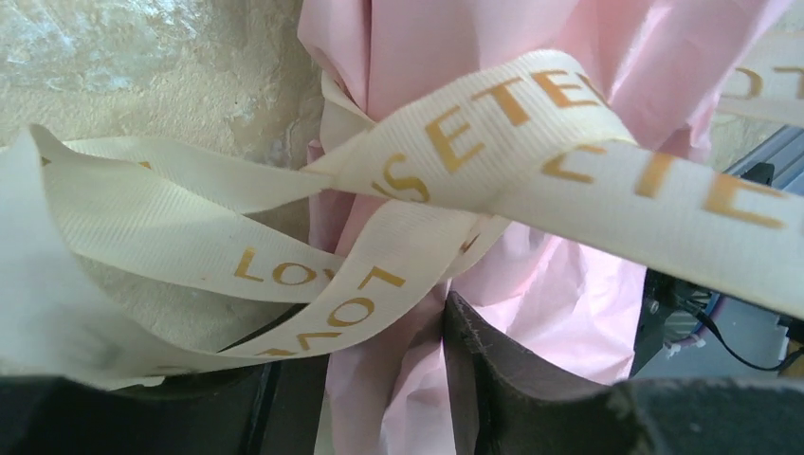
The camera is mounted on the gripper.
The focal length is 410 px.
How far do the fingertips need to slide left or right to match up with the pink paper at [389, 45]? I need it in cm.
0.4 cm right
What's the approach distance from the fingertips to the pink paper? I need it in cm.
1.6 cm
